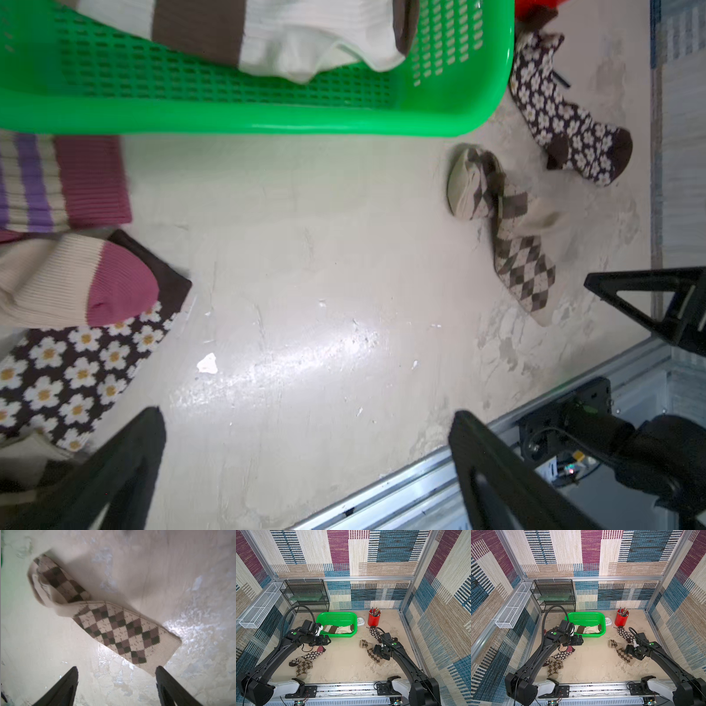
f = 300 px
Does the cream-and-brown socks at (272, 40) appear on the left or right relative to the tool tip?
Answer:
left
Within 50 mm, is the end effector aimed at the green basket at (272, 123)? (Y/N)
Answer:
N.
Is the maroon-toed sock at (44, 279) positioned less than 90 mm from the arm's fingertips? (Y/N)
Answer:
N.
